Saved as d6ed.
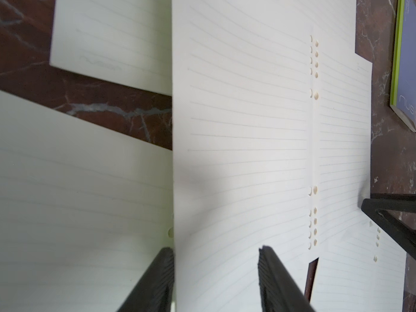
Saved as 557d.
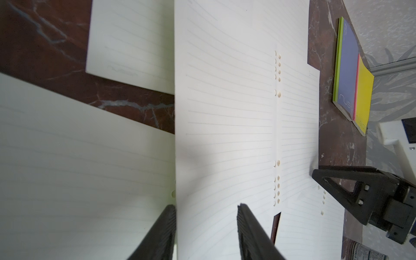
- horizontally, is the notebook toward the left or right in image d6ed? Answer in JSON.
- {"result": "left"}
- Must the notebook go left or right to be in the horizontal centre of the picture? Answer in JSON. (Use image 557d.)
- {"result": "right"}
